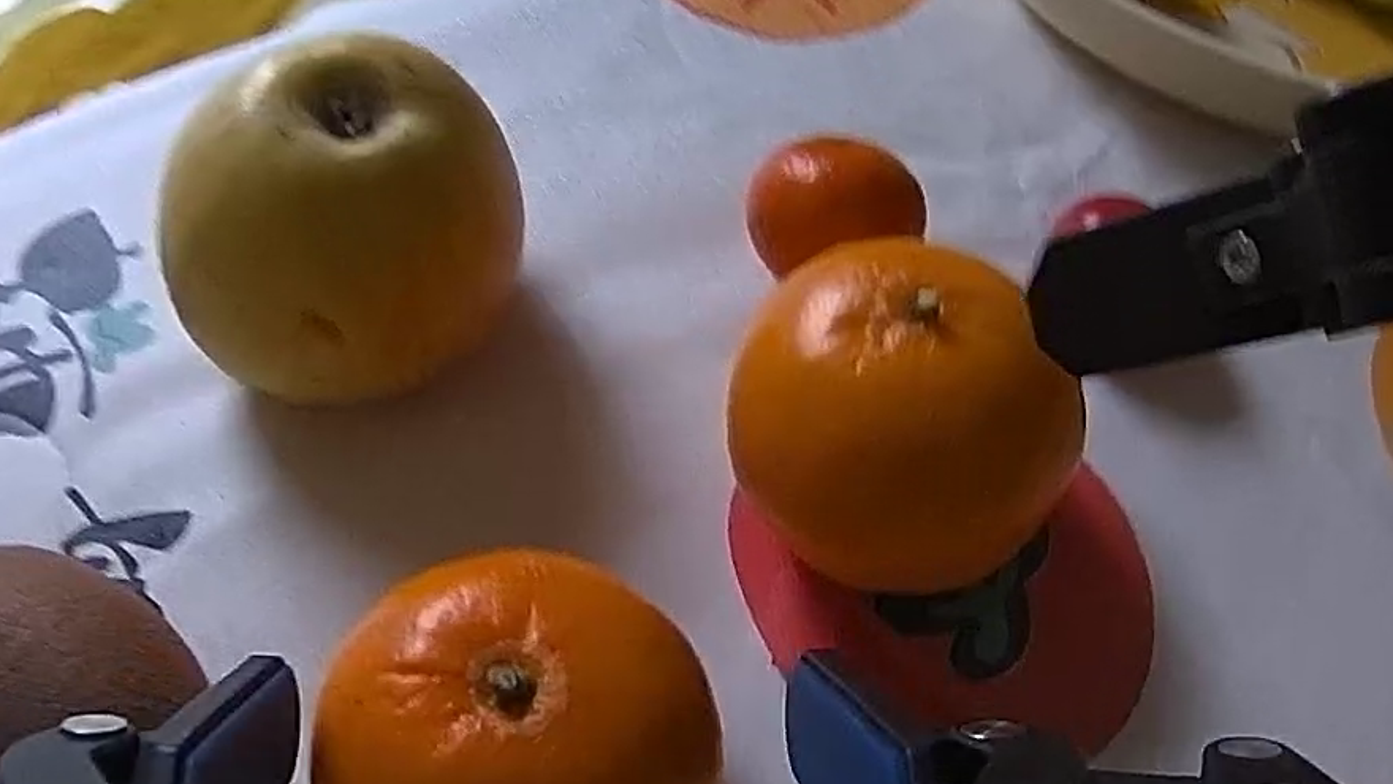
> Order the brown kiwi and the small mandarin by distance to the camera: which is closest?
the brown kiwi
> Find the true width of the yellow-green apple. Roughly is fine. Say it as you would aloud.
seventy millimetres
